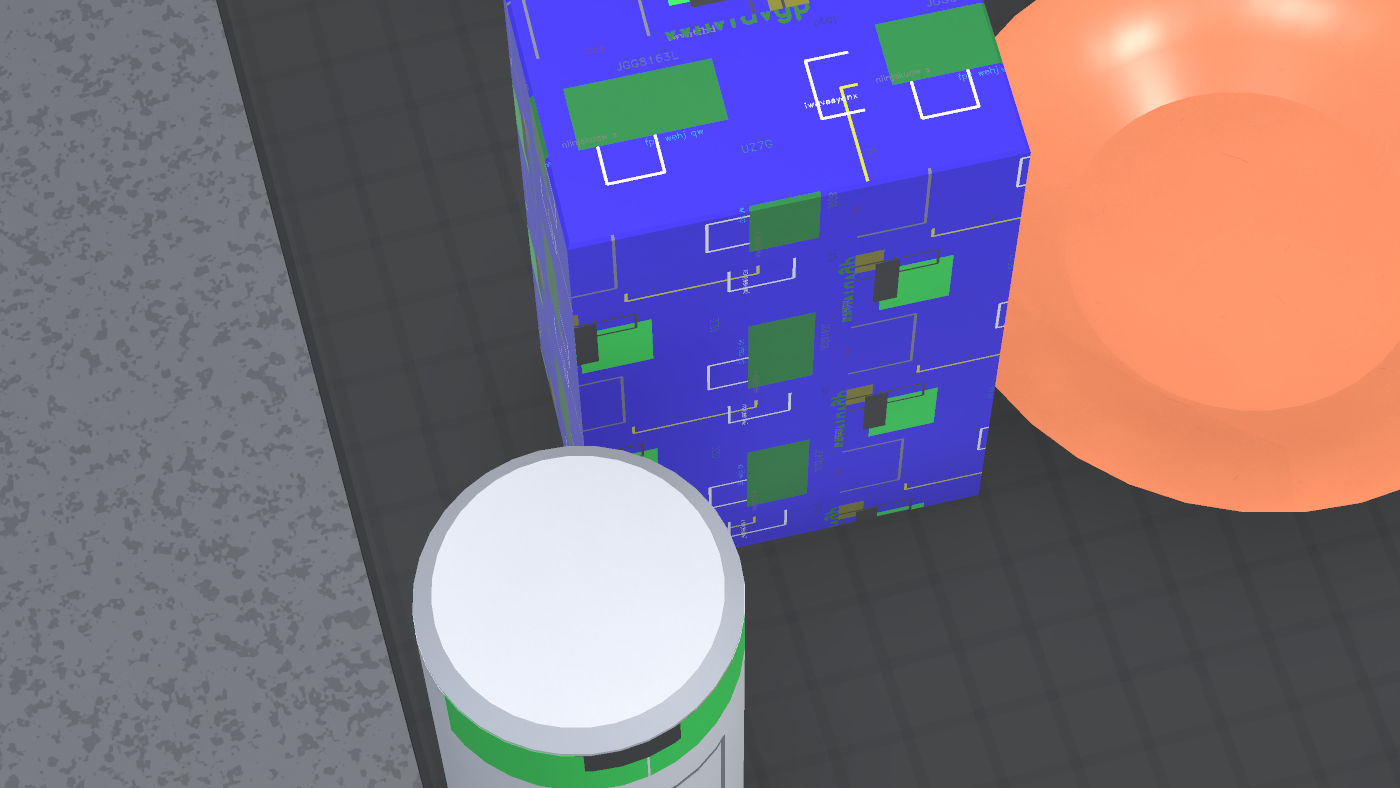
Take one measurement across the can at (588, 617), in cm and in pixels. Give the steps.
Real size ≈ 6.5 cm
Edges: (413, 617), (744, 617)
Size in the image = 744 - 413 = 331 px
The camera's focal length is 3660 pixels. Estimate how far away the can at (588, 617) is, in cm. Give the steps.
Depth = focal length × real size / size in the image = 3660 × 6.5 / 331 = 71.9 cm
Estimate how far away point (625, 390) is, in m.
0.77
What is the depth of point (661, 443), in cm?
79.3
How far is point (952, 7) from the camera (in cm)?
72.4
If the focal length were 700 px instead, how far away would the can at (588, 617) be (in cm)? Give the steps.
Depth = focal length × real size / size in the image = 700 × 6.5 / 331 = 13.7 cm
